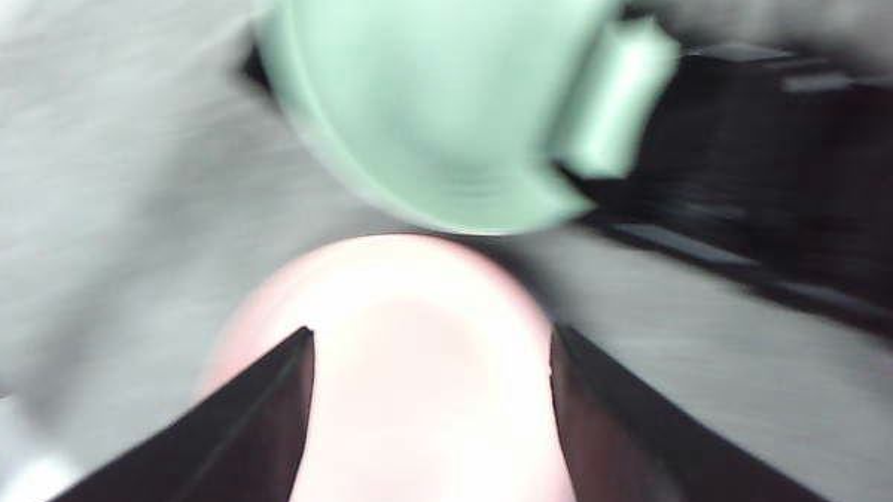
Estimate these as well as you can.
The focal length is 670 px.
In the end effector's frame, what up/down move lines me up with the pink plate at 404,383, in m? down: 0.16 m
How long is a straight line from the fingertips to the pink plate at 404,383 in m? approx. 0.25 m
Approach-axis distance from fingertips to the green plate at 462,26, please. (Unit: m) approx. 0.23 m
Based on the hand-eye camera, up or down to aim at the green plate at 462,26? up
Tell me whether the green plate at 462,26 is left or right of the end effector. right
